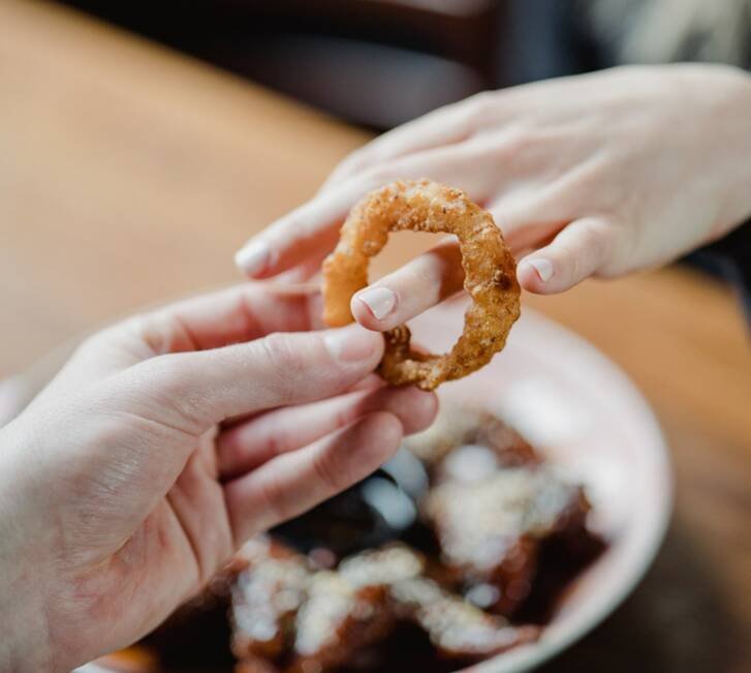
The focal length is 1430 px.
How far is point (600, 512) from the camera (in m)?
0.556
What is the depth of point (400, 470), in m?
0.576
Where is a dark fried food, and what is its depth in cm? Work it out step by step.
Pixel: (474, 263)
Edge pixels: (371, 192), (487, 362)
Size in pixels = sqrt((487 - 371)**2 + (362 - 192)**2) = 206 px
Actual size ~ 6.3 cm
Distance = focal length * actual size / size in pixels = 1430 * 6.3 / 206 = 43.7 cm
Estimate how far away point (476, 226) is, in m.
0.430
